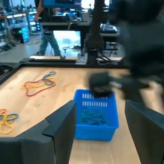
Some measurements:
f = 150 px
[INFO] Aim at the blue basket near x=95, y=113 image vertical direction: down
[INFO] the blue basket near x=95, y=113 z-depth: 16.8 in
